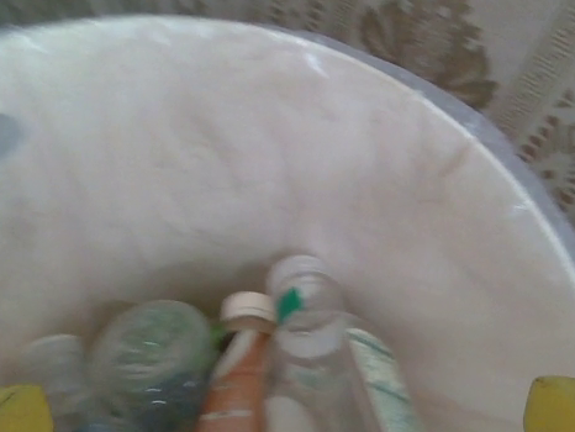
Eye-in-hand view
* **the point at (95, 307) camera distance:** 31.9 centimeters
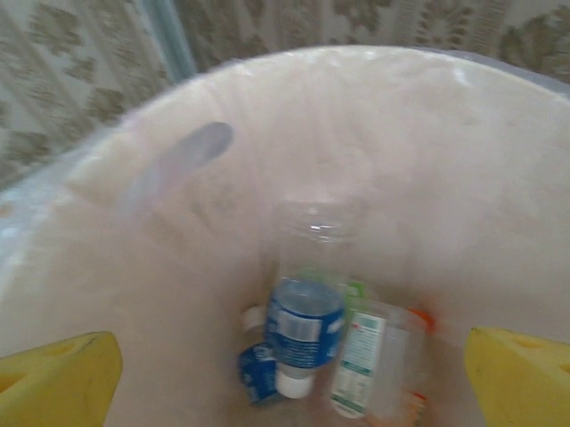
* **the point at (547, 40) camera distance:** 16.8 centimeters
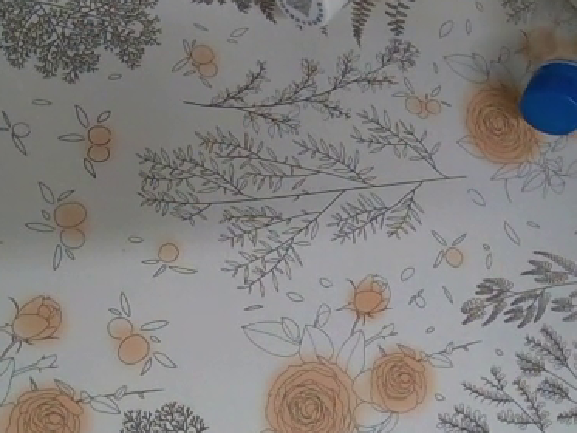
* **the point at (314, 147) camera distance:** 28.3 centimeters
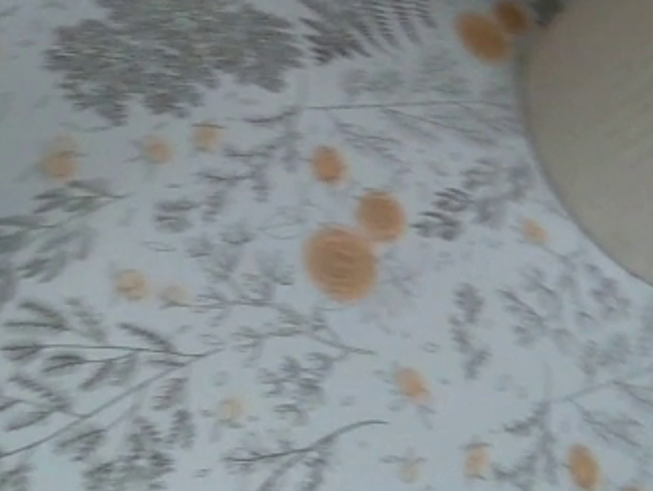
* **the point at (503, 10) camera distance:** 53.8 centimeters
